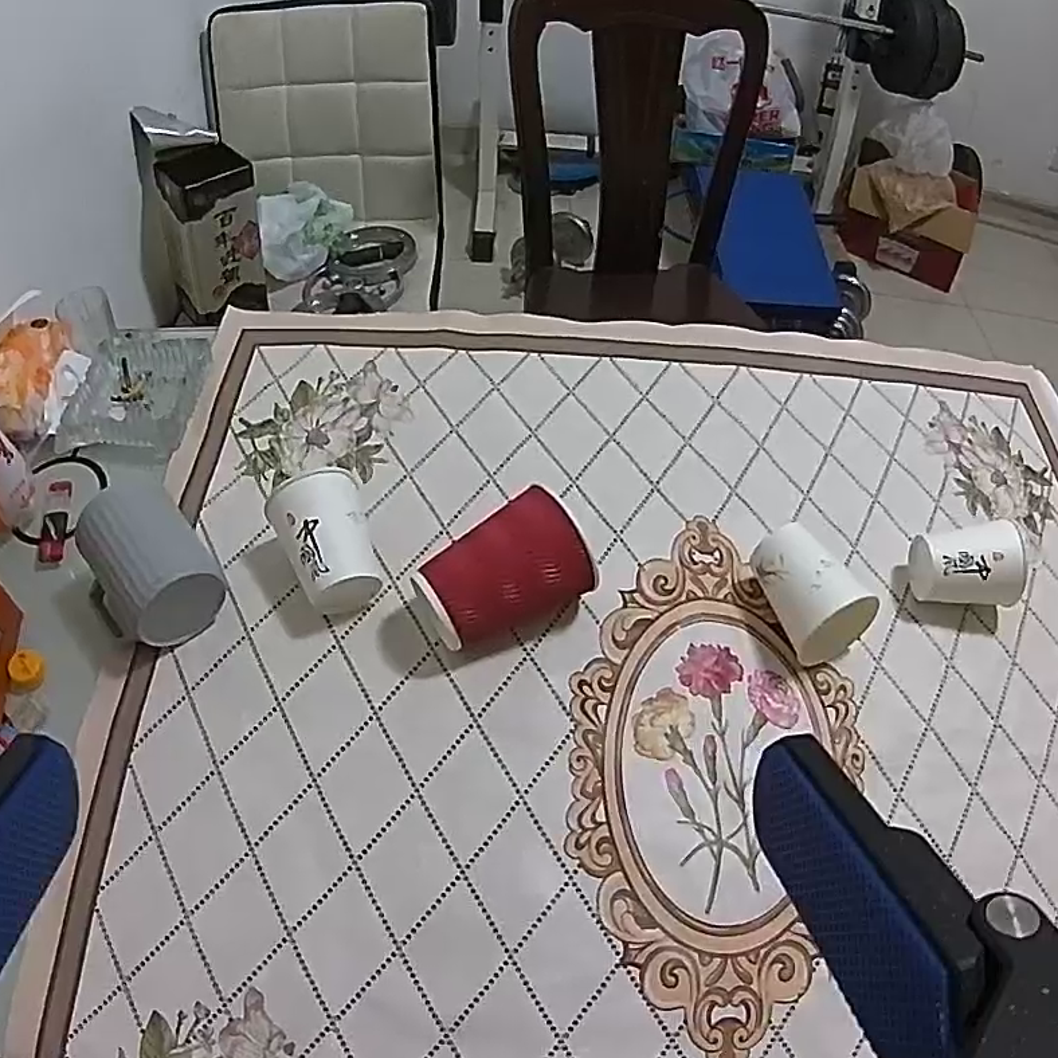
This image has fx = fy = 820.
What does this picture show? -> It shows several cups lying on a table with a patterned, floral cloth, with two blue-padded gripper fingers in the foreground and chairs and weightlifting equipment in the background.
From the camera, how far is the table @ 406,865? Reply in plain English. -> The table @ 406,865 appears at a camera distance of 48.3 cm.
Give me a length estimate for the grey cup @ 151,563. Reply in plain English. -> Judging from the image, the grey cup @ 151,563 is about 12.8 cm long.
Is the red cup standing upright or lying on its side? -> The red cup is lying on its side.
